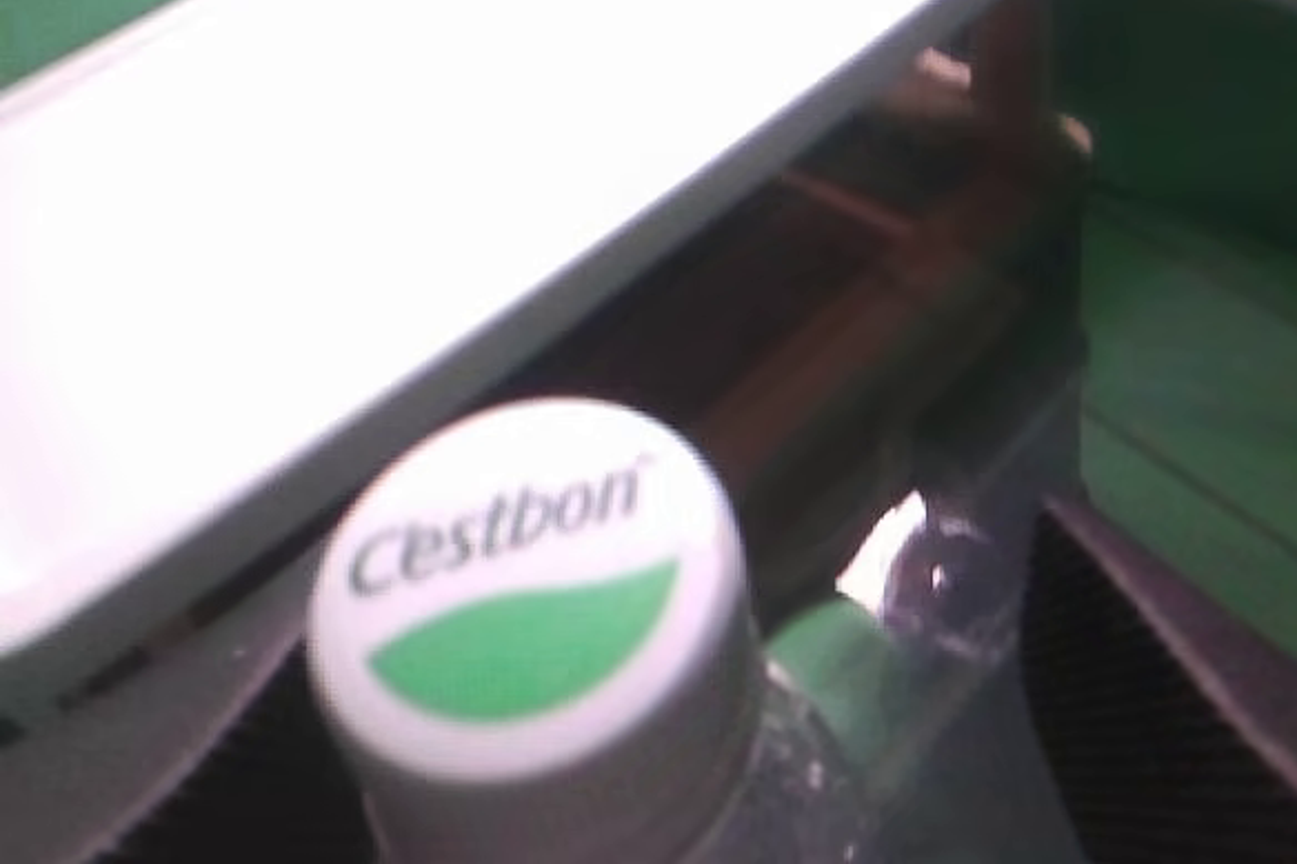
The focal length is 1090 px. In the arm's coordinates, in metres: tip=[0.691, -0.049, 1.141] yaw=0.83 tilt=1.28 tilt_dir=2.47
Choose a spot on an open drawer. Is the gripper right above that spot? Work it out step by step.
Open drawer: pixel (889, 334)
Where the gripper would land: (806, 790)
Error right in the picture ≈ 0.022 m
Error up in the picture ≈ 0.179 m
Picture right, in the arm's axes = (cos(yaw), sin(yaw)) = (cos(0.83), sin(0.83)) = (0.675, 0.738)
Picture up, in the arm's axes = (-sin(yaw), cos(yaw)) = (-0.738, 0.675)
Move = error right × picture right + error up × picture up = 0.022 × (0.675, 0.738) + 0.179 × (-0.738, 0.675) = (-0.117, 0.137) m
Goal = tip + move = (0.691, -0.049) + (-0.117, 0.137) = (0.574, 0.088) m
Distance to move = √((-0.117)² + 0.137²) = 0.180 m
Lined up (within 0.02 m)? 0.180 ≥ 0.02, so no
